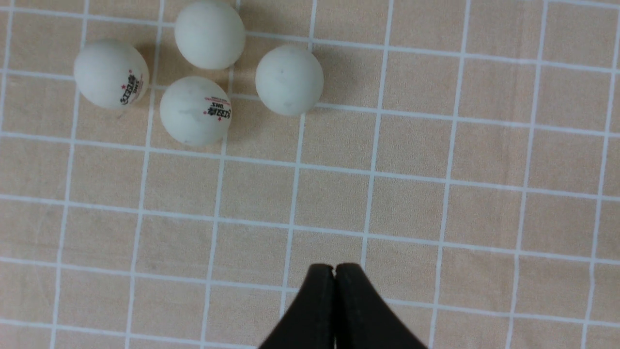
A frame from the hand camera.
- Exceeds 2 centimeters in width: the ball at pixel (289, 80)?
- yes
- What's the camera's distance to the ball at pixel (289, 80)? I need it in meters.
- roughly 0.240 meters
